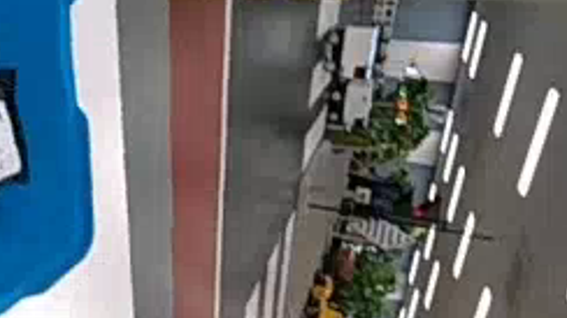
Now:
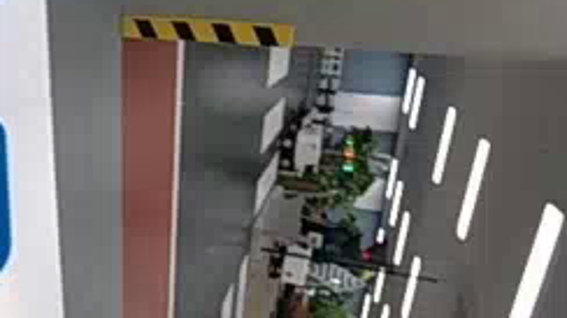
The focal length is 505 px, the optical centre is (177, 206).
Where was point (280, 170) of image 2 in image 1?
[327, 124]
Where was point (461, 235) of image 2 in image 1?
[522, 191]
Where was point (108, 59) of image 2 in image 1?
[155, 17]
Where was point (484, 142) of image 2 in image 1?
[553, 92]
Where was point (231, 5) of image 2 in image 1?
out of view
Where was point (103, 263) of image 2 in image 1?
[153, 223]
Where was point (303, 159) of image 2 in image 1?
[352, 112]
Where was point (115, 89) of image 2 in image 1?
[162, 48]
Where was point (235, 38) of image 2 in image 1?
out of view
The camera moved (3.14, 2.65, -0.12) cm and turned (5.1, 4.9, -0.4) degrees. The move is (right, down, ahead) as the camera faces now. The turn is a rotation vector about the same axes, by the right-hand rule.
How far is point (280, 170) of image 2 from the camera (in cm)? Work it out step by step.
Same point in image 1: (327, 124)
Lens distortion: small
Without the rotation = (327, 124) rotated by (-5.1, -4.9, 0.4) degrees = (280, 172)
Shift in y = 172 - 170 = 2 px, too small to triangulate
Depth by eye ≈ 954.6 cm
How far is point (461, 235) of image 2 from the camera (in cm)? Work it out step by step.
Same point in image 1: (522, 191)
Lens distortion: small
Without the rotation = (522, 191) rotated by (-5.1, -4.9, 0.4) degrees = (462, 238)
Shift in y = 238 - 235 = 3 px, too small to triangulate
Depth by eye ≈ 636.9 cm
